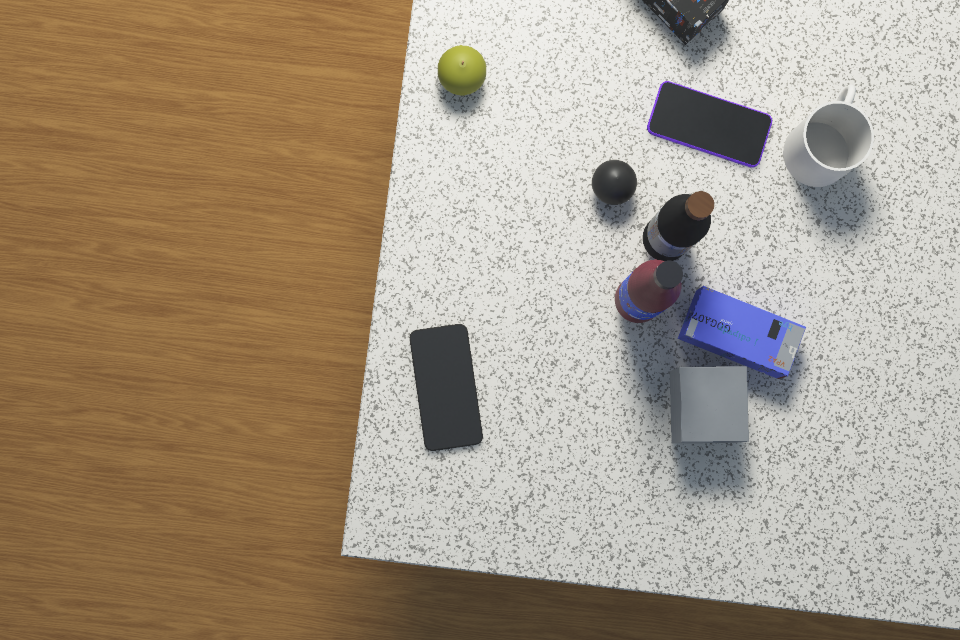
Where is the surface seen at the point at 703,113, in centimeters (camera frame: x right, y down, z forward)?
(28.5, -26.3, 184.5)

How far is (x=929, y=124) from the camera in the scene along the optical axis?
186.4 centimetres

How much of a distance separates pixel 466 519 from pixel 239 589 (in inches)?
30.70

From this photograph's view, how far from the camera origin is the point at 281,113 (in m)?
2.520

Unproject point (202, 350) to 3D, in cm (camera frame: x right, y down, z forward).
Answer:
(-47.4, 5.2, 247.0)

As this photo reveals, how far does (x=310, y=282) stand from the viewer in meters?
2.491

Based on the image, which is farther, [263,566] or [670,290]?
[263,566]

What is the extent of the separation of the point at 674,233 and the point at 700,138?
21.4cm

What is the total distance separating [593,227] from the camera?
1831 mm

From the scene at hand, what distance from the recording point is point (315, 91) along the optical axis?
2.527m

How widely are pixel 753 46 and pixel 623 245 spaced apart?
0.312 metres

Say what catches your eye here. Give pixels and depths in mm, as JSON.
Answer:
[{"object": "box", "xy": [709, 405], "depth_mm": 1741}, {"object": "phone", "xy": [709, 124], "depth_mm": 1843}]

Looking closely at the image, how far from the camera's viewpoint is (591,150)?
184.2 centimetres

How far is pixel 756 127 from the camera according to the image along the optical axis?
6.055 ft

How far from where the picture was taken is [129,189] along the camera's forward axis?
2.495m

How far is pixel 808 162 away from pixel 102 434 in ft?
4.266

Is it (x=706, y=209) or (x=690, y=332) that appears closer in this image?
(x=706, y=209)

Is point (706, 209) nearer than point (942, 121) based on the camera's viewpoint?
Yes
